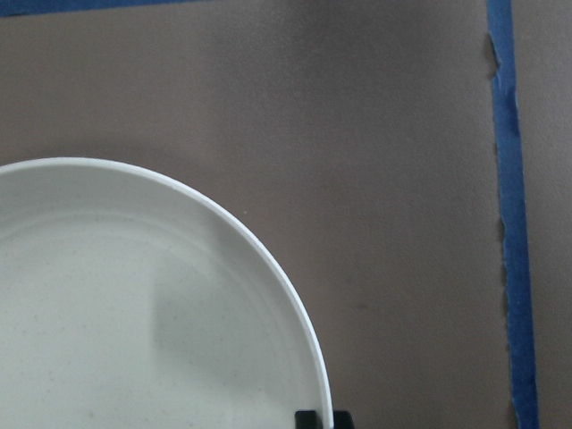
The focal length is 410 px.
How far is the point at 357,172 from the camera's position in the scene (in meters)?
0.173

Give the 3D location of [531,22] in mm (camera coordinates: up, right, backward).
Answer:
(79, 102, -171)

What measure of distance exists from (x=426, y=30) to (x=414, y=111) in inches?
1.36

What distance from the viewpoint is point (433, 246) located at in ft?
0.559

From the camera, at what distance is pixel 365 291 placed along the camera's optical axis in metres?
0.171

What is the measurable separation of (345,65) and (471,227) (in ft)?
0.280

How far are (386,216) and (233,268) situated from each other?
0.067m

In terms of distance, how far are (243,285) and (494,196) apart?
109 millimetres

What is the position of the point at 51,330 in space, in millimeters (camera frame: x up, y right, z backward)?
(-50, -100, -175)

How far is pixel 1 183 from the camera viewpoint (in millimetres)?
160

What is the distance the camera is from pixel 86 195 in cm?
16.5

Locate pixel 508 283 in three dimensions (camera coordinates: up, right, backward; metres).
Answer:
(-0.029, 0.090, -0.168)

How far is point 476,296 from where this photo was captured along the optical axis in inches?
6.63

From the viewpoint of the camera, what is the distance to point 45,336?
0.575 ft

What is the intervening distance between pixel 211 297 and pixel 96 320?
0.050 metres

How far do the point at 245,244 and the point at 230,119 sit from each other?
5.5 cm

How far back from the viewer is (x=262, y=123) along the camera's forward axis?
177 millimetres

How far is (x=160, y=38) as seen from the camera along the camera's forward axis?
0.181m
